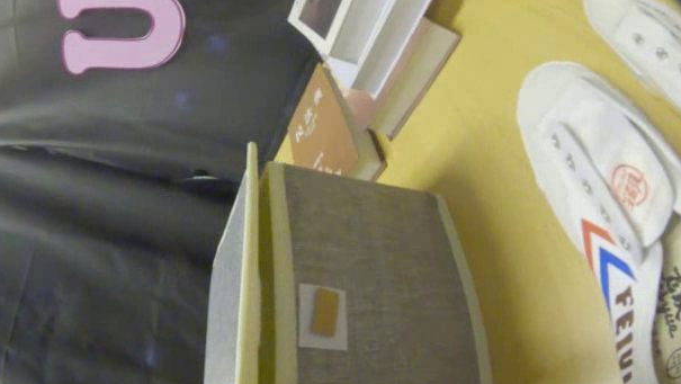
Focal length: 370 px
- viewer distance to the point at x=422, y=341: 222 mm
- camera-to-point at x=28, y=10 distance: 543 mm
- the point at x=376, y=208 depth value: 285 mm
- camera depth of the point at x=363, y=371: 186 mm
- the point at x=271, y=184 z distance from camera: 251 mm
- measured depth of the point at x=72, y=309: 686 mm
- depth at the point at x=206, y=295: 856 mm
